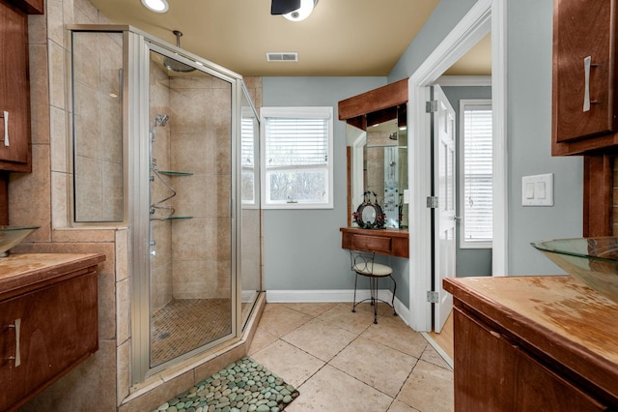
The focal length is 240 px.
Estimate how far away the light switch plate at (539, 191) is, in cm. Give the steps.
Edge pixels: (537, 174), (537, 206)
True span: about 13.0 cm
Span in pixels = 206 - 174 = 32 px
Distance from the camera = focal length * true span / span in pixels = 240 * 13.0 / 32 = 97.5 cm
